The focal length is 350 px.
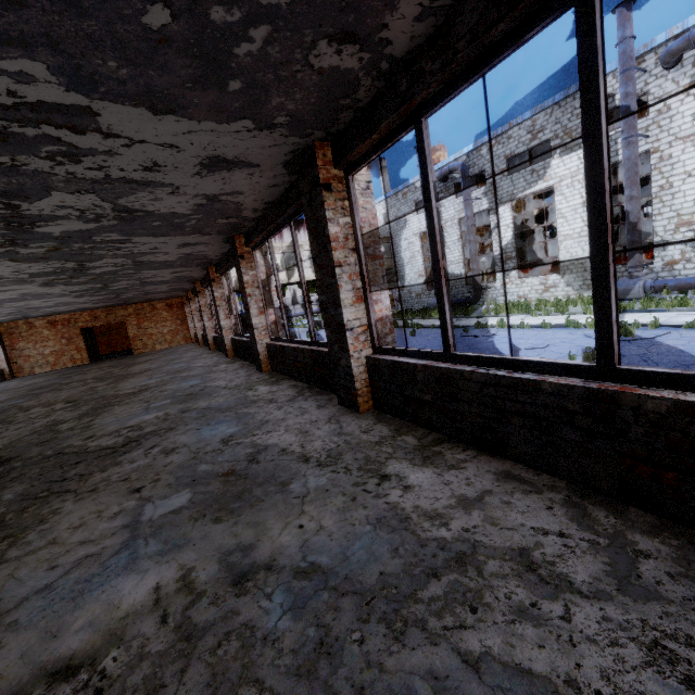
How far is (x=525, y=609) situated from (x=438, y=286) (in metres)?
2.35

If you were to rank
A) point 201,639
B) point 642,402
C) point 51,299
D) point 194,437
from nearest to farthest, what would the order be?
point 201,639, point 642,402, point 194,437, point 51,299

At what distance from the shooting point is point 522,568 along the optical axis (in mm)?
1735

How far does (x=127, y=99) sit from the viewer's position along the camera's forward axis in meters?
2.64

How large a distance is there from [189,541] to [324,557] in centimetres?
103

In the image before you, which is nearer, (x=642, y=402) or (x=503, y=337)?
(x=642, y=402)

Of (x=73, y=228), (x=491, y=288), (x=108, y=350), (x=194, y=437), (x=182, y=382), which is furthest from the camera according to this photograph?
(x=108, y=350)

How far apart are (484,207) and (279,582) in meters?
27.0

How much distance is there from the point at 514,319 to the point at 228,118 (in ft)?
57.5

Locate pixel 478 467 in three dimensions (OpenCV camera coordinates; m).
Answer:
(1.02, 0.93, 2.70)

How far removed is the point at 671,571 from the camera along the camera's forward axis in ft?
5.20

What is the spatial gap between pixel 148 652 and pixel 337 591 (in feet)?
3.00

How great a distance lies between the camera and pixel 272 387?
21.7ft

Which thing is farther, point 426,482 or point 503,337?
point 503,337

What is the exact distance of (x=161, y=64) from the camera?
235 cm

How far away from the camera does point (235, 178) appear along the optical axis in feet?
14.9

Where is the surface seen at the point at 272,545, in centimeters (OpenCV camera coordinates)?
(-48, 126, 221)

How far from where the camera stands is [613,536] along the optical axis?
6.01 feet

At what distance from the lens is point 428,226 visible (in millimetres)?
3084

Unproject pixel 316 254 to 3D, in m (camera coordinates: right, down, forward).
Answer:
(-0.39, -1.18, 4.42)

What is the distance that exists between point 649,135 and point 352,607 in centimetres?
2301

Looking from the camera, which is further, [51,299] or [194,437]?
[51,299]

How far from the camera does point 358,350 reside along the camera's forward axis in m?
4.28
